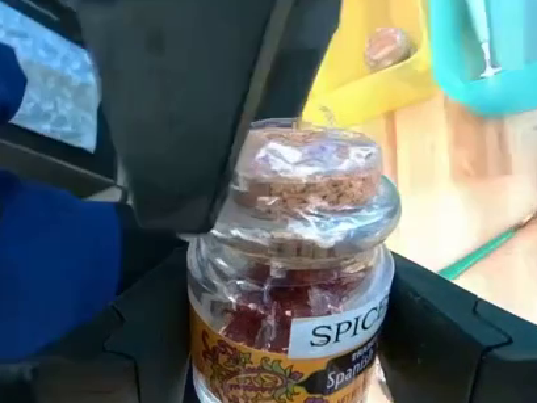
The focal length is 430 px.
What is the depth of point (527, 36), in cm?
33.6
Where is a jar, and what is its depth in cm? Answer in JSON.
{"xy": [292, 267], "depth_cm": 6.8}
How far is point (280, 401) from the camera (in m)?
0.075
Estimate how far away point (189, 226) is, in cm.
6.6
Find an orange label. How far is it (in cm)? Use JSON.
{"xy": [282, 390], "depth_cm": 7.4}
